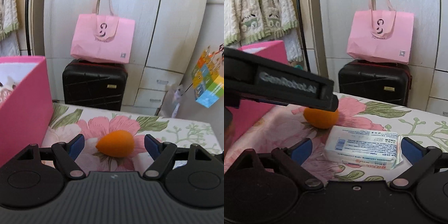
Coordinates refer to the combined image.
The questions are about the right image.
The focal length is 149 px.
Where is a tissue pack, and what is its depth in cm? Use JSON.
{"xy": [362, 149], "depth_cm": 14.6}
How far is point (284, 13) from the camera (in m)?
0.806
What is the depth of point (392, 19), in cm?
61.1
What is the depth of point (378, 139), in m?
0.153
